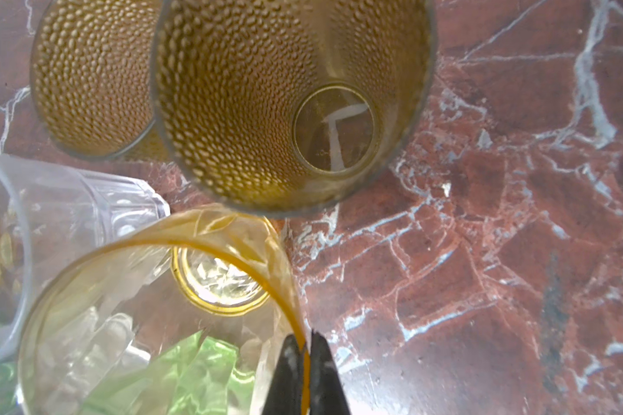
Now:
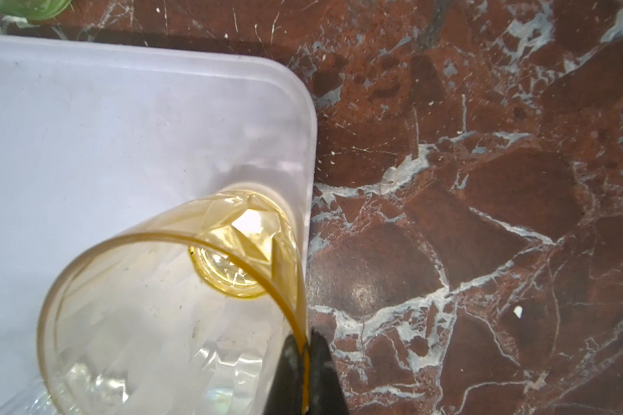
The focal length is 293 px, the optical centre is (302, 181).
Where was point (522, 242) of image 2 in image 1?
out of view
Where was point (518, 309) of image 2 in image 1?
out of view
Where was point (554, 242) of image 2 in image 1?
out of view
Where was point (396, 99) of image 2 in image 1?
out of view
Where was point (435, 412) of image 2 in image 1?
out of view
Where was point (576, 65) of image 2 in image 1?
out of view
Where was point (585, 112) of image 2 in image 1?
out of view
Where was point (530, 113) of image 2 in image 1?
out of view
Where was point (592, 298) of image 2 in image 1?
out of view
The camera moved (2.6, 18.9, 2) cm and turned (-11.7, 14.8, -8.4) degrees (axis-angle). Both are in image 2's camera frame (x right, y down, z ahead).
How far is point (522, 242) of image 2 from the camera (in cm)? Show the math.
In image 1: out of view, so can't triangulate
Depth ~ 18.3 cm
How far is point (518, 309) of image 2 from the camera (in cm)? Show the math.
In image 1: out of view, so can't triangulate
Depth ~ 18.9 cm
